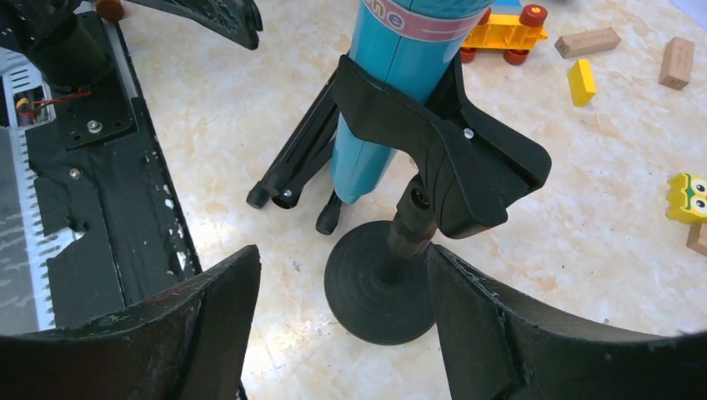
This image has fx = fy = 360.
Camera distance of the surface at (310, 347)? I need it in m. 0.30 metres
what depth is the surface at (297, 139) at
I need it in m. 0.31 metres
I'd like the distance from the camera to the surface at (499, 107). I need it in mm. 416 millimetres
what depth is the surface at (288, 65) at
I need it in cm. 43 centimetres
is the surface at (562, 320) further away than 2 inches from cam yes
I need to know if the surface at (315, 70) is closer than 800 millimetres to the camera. yes
